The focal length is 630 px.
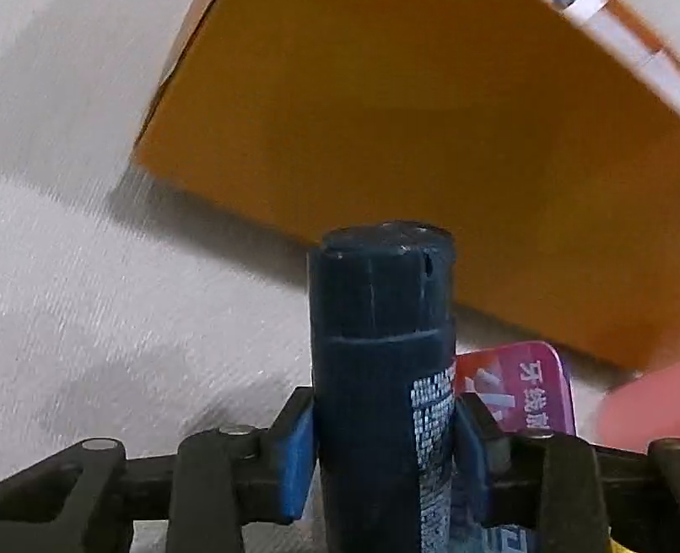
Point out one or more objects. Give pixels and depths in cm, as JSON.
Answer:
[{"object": "dark bottle", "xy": [380, 358], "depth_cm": 11.8}]

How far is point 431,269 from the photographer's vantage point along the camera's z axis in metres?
0.117

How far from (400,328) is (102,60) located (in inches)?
7.09

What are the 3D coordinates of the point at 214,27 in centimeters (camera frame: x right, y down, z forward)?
(-3.5, -6.6, 15.7)

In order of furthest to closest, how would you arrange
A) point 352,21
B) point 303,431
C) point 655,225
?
point 655,225
point 352,21
point 303,431

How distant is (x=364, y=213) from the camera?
0.210 metres

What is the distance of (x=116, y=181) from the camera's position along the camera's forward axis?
0.681 feet

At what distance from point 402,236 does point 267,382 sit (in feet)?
0.328

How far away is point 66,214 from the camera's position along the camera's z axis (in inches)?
7.51

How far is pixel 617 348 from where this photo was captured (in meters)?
0.279

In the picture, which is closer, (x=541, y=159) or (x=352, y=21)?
(x=352, y=21)

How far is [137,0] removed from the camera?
0.832 ft

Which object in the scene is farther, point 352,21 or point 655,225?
point 655,225

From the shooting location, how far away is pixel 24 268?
0.575 feet

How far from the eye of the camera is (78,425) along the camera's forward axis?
0.539ft

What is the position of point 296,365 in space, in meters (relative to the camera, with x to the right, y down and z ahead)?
(-0.015, 0.030, 0.214)

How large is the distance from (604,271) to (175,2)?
22.4cm

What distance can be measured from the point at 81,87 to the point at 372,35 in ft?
0.403
